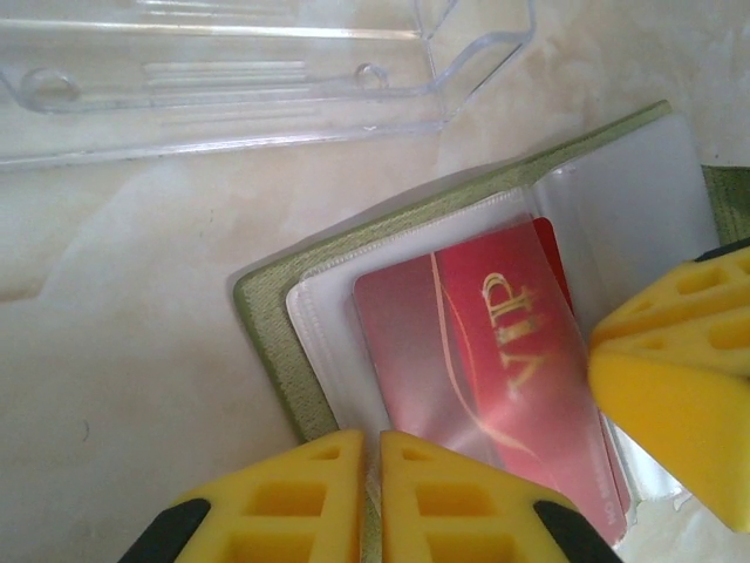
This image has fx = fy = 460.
Determine whether the red card at x=492, y=352 is positioned to the right of the gripper in the frame.
[A] No [B] Yes
Answer: [B] Yes
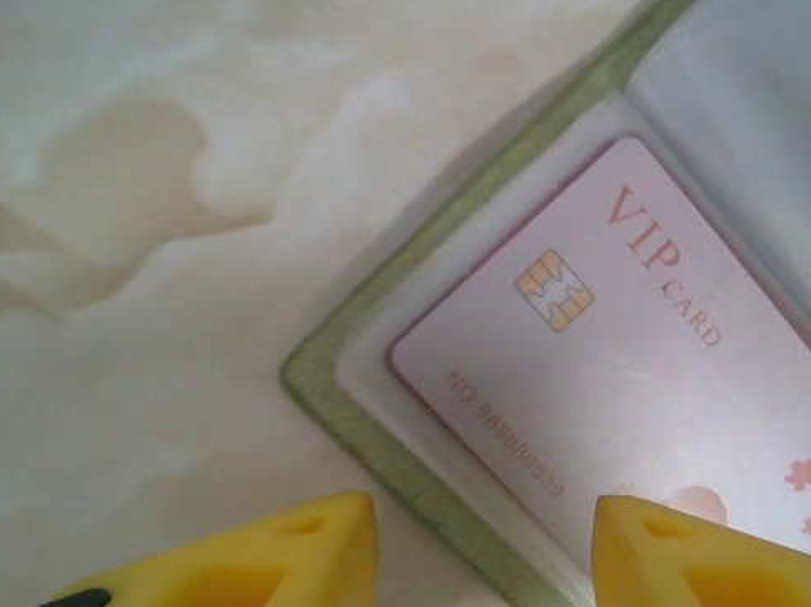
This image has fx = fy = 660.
Determine whether the pink VIP card is positioned to the right of the gripper in the frame.
[A] No [B] Yes
Answer: [B] Yes
